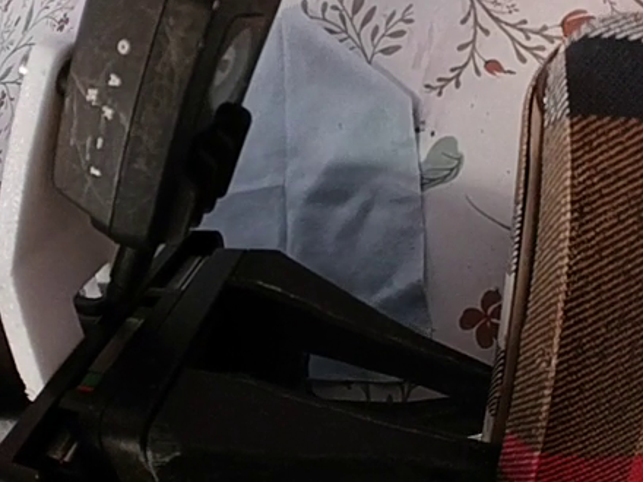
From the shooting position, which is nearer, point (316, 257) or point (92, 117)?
point (92, 117)

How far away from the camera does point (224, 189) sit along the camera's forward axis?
9.7 centimetres

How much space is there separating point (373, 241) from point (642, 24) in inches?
4.01

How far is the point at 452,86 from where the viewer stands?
5.81 inches

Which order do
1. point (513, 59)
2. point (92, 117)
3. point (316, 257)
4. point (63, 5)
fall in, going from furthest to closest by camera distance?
point (63, 5), point (316, 257), point (513, 59), point (92, 117)

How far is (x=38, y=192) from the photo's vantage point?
7.6 centimetres

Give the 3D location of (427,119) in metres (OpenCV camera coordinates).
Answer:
(0.033, -0.038, 0.151)

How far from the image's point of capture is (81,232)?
9.2 centimetres

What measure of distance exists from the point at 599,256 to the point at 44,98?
0.093m

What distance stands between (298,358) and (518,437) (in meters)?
0.063

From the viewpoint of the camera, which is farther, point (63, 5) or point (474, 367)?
point (63, 5)

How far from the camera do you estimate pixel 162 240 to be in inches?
3.20

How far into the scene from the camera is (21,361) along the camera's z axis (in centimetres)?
8.5

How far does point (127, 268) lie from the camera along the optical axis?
0.323 ft

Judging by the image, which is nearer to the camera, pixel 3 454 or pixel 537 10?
pixel 3 454

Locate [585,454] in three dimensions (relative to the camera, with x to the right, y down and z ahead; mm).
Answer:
(46, 37, 73)

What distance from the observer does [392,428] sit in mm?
89

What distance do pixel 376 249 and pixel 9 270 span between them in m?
0.107

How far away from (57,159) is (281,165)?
0.108 m

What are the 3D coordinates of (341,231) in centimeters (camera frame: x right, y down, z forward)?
(0.6, -0.3, 16.2)

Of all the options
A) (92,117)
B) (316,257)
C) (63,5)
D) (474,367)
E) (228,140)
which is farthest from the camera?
(63,5)

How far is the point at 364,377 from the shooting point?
15.2 cm

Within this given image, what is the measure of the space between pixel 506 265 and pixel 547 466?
0.229 feet
